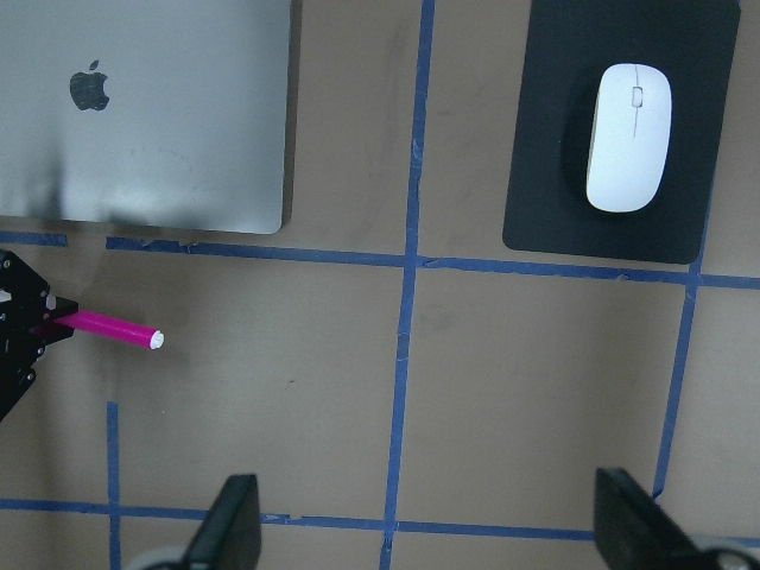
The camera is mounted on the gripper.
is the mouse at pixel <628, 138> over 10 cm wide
No.
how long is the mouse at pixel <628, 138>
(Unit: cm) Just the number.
11.3
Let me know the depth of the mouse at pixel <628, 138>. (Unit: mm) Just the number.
420
